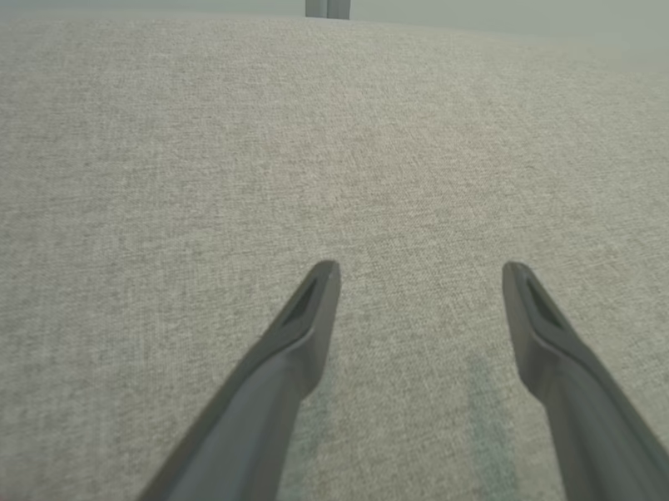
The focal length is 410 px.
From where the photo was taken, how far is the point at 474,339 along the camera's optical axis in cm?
12.6

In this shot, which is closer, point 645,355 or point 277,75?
point 645,355

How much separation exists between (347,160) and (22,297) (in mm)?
120

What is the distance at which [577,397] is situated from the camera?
2.41 inches

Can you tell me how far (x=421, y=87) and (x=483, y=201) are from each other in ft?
0.33

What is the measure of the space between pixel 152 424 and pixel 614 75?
0.38m

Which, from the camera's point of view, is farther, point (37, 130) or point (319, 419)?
point (37, 130)

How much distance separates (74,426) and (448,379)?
0.10m

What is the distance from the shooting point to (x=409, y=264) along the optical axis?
0.14 meters

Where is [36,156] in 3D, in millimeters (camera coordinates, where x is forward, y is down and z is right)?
(172, -36, -112)

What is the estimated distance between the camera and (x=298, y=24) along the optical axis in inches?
11.78

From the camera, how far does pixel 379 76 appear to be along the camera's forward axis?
0.24 meters

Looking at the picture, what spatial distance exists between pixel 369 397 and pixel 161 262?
7.9 centimetres

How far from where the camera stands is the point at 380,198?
0.544 ft

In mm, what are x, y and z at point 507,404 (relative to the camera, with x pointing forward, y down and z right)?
(114, 46, 51)

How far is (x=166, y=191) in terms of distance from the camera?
162 mm

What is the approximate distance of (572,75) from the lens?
0.28 metres

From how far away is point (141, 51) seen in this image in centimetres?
24.2

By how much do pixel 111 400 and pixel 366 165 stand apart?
123 millimetres

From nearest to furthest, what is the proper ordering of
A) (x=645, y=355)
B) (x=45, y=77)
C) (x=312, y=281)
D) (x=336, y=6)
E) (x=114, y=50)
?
(x=312, y=281) → (x=645, y=355) → (x=45, y=77) → (x=114, y=50) → (x=336, y=6)

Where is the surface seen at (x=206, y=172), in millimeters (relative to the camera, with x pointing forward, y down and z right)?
(170, -31, -49)

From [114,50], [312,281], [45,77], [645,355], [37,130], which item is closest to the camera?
[312,281]

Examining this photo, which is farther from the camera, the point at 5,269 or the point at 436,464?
the point at 5,269
